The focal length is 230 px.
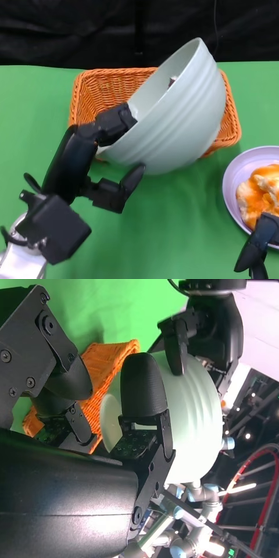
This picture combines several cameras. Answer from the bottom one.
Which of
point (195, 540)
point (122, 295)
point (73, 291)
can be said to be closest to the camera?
point (73, 291)

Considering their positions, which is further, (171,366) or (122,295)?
(122,295)

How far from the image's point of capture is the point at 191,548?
1.57 m

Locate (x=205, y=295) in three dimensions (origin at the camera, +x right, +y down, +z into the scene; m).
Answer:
(0.082, -0.154, 0.276)

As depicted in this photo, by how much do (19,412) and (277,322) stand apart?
2579 mm

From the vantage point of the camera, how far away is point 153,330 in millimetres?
818

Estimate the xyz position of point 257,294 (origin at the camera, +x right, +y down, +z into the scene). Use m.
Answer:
(1.132, -1.195, 2.111)

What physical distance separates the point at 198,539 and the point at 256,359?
205.0 cm

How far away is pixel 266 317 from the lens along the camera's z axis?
219.8 cm

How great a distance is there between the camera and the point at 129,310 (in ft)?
1.85

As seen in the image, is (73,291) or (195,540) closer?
(73,291)

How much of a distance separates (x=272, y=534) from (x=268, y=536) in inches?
2.28

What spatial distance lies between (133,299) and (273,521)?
3.78 meters

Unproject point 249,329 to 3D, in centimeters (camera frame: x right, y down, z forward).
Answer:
(117.6, -95.8, 236.6)

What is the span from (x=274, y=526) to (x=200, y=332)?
12.616ft

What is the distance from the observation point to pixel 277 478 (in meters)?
3.49

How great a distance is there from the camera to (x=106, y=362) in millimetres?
412

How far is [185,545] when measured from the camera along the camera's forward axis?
1571 millimetres

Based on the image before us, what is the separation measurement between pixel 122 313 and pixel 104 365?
203mm

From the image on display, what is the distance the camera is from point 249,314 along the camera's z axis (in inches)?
89.34

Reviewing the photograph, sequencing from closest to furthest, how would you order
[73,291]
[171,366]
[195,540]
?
[171,366], [73,291], [195,540]

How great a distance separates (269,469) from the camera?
4.12 m
